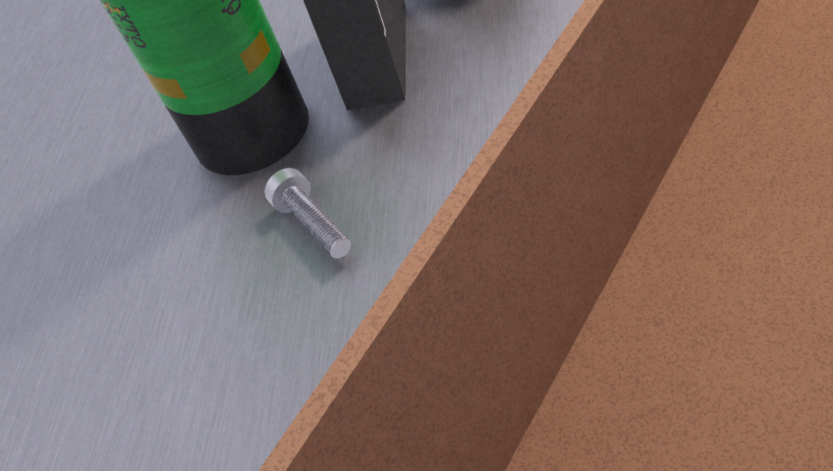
- camera to the bolt at (297,201) distance pls
Use cm. Roughly is fine.
- 36 centimetres
- From where this photo was taken, how far away is the spot at pixel (495,154), in cm? Roughly is fine.
- 21 centimetres
- Please compare the spot at pixel (663,398) and the spot at pixel (233,163) and say which is nearer to the camera.
- The spot at pixel (663,398)
- I need the actual distance from the spot at pixel (739,187) to the bolt at (297,201), not the on-screen one. Use cm. Roughly is fine.
- 18 centimetres
